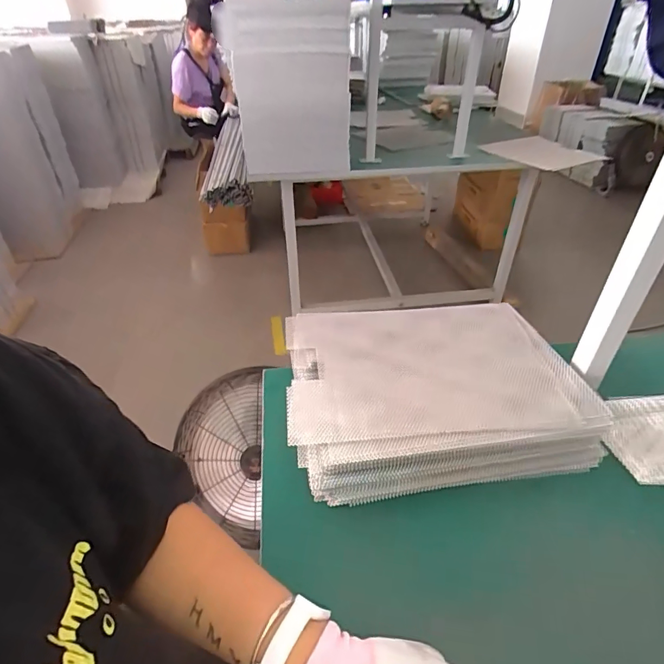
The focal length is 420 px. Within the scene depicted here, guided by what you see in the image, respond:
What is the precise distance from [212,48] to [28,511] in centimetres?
275.9

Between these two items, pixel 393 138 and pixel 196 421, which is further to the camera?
pixel 393 138

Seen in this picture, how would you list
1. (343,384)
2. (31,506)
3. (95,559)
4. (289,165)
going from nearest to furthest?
(31,506) < (95,559) < (343,384) < (289,165)

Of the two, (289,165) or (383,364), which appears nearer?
(383,364)

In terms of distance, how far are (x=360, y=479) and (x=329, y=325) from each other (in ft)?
0.823

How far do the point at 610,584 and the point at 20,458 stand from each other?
1.731 feet

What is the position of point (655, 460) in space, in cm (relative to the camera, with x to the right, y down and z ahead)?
(36.9, 14.7, 48.5)

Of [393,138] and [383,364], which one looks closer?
[383,364]

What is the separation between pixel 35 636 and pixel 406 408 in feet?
1.260

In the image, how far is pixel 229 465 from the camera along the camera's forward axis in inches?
41.29

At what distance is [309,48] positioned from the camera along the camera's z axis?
1142 millimetres

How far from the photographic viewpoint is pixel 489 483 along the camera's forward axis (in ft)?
1.628

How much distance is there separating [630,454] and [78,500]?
1.812 ft

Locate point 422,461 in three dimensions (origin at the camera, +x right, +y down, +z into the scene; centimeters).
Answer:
(10.1, 14.4, 47.4)

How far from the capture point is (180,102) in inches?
95.14

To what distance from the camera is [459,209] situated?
2.250 metres

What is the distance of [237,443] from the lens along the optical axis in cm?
105.4

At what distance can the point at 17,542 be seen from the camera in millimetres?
213

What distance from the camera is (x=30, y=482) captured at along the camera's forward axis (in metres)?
0.225

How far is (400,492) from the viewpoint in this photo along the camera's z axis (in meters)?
0.485

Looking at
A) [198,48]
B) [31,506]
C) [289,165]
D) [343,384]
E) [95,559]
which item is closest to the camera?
[31,506]

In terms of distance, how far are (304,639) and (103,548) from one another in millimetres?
158

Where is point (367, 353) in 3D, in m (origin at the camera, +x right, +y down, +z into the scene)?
(0.049, 0.031, 0.591)
